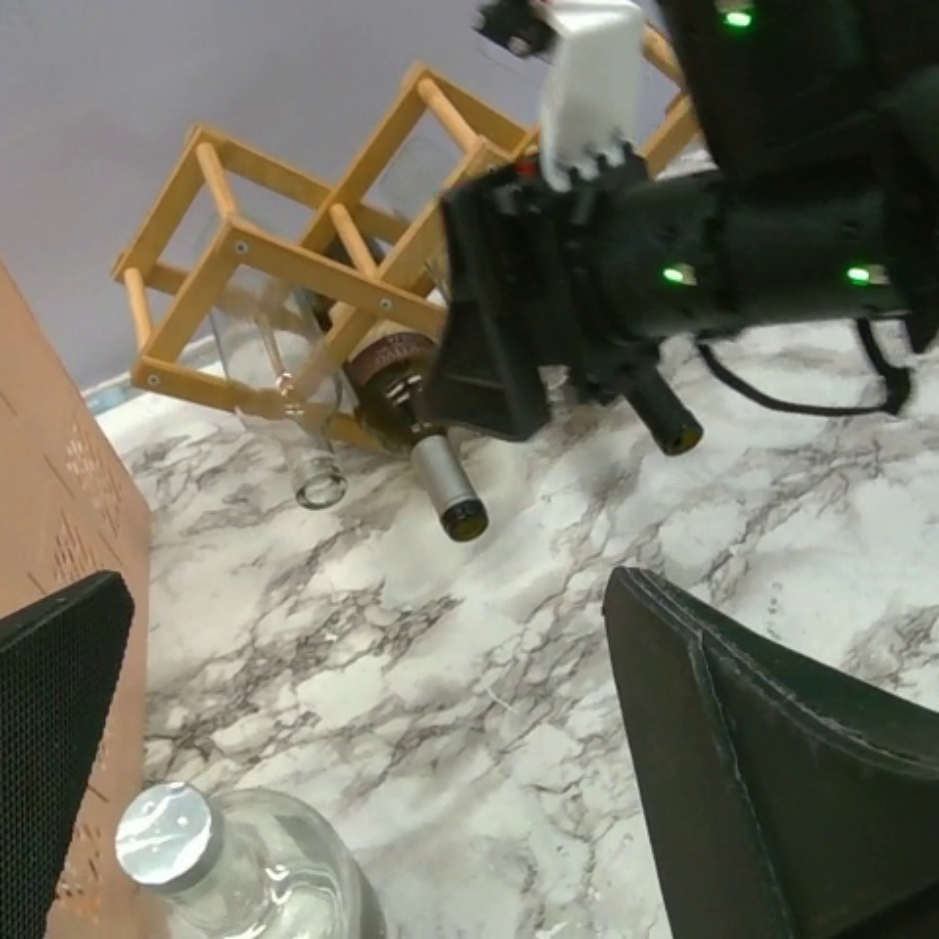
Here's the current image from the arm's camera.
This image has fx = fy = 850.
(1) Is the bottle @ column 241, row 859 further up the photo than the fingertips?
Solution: No.
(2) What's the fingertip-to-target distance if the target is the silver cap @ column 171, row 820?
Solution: The fingertips are 6.7 in from the silver cap @ column 171, row 820.
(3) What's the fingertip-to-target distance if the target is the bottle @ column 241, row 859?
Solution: The fingertips are 7.7 in from the bottle @ column 241, row 859.
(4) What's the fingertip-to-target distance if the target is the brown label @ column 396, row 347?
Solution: The fingertips are 17.1 in from the brown label @ column 396, row 347.
